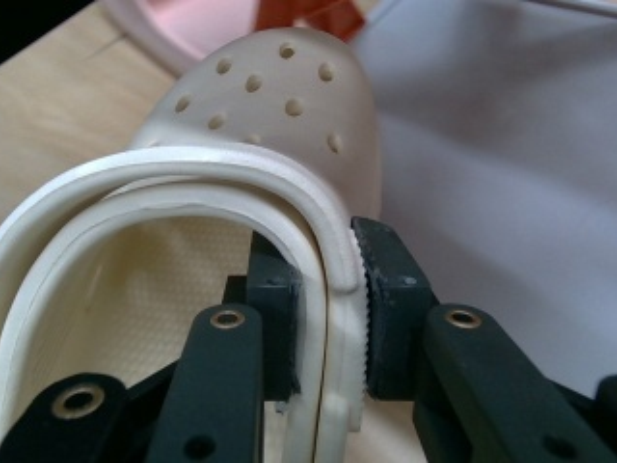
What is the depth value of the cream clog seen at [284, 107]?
~12.9 cm.
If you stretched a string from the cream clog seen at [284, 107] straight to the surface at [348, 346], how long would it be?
~7.9 cm.
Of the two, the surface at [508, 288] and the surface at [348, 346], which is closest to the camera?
The surface at [348, 346].
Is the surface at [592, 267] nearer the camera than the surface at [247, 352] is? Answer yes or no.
No.
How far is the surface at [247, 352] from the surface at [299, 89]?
~9.6 cm.
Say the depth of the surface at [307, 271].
~8.4 cm.
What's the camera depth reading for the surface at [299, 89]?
~13.5 cm.
